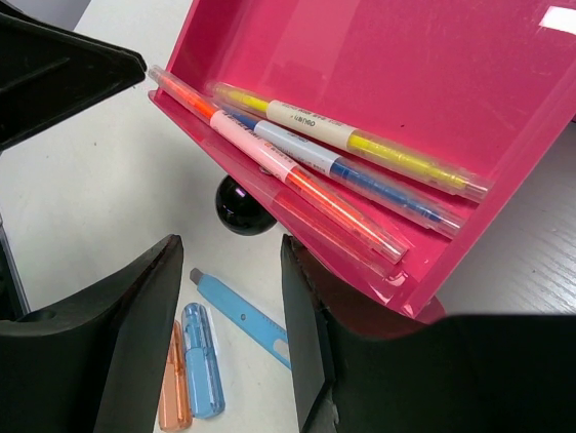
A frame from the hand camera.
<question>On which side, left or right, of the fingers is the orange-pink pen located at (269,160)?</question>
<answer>Right.</answer>
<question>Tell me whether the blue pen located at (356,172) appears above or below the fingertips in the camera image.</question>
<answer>Above.</answer>
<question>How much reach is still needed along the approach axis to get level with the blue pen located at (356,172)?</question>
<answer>2.3 centimetres.</answer>
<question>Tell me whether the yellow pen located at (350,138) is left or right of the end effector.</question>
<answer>Right.</answer>
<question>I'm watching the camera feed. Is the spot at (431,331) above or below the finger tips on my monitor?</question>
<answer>Below.</answer>
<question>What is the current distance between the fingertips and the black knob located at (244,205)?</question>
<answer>2.4 centimetres.</answer>
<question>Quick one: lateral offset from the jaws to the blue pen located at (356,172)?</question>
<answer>Right by 4.7 centimetres.</answer>
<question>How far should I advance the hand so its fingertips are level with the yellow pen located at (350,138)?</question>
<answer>3.5 centimetres.</answer>
